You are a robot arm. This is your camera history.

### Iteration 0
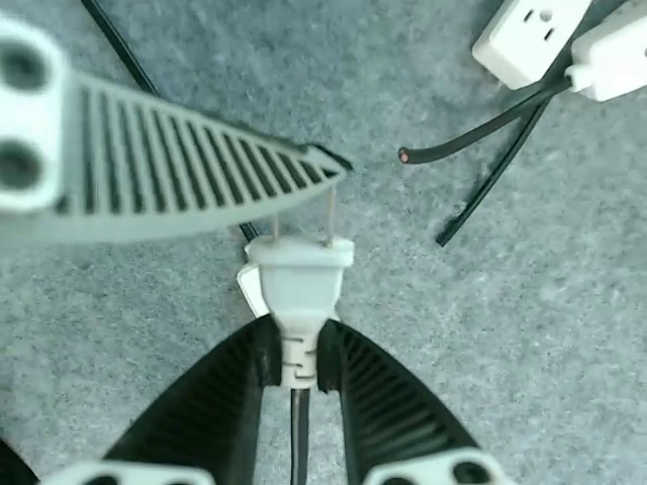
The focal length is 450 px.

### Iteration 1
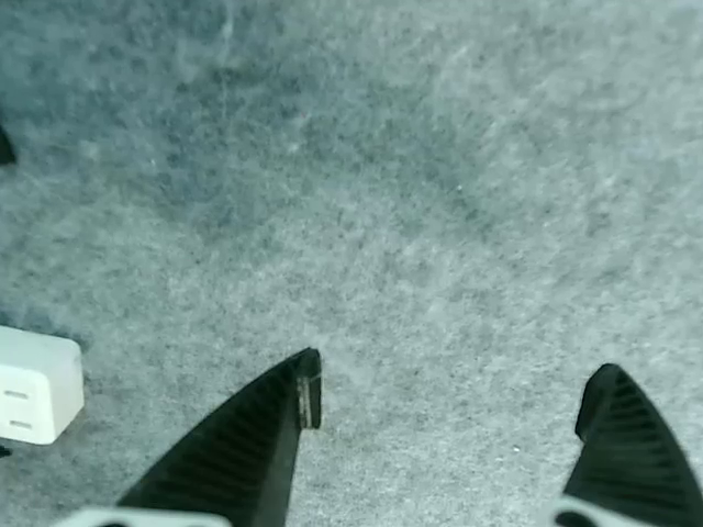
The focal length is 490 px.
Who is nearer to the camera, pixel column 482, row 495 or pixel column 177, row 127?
pixel column 177, row 127

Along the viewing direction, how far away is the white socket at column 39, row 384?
0.144m

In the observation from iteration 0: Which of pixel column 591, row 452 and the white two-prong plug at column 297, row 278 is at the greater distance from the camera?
pixel column 591, row 452

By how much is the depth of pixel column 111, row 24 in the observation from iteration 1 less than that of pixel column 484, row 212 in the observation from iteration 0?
0.105m

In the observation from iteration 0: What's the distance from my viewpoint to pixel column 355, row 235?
0.219m

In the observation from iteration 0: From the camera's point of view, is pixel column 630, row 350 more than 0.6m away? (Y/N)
N

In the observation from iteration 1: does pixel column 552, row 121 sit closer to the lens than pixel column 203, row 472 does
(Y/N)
N

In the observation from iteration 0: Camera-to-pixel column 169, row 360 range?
0.217m

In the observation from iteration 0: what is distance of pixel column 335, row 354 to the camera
0.115m

